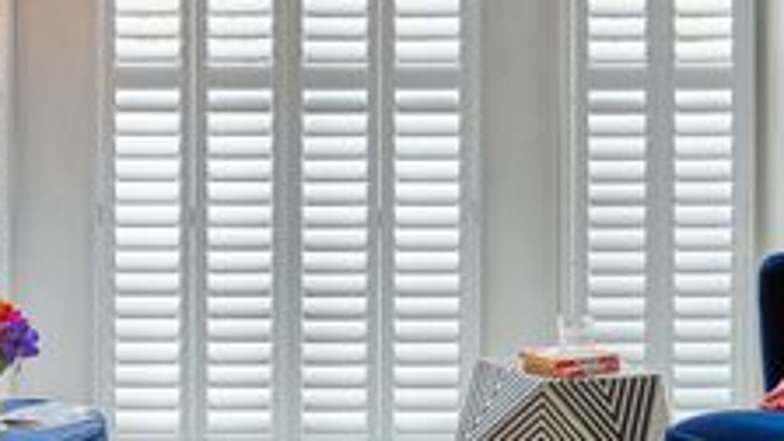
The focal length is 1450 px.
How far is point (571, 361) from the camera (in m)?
3.37
